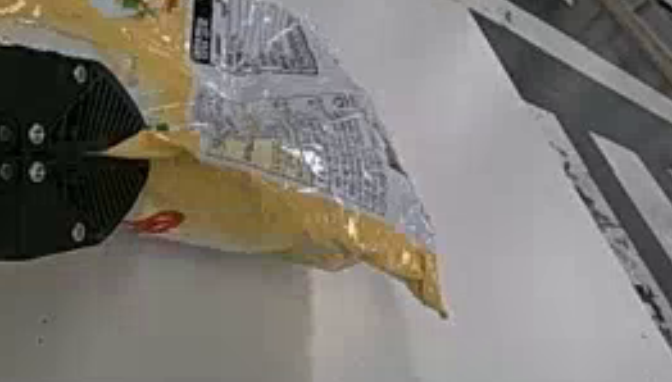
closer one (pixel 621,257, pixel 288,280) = pixel 288,280
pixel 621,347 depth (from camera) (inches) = 16
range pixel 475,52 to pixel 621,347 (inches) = 14
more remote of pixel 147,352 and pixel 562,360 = pixel 562,360
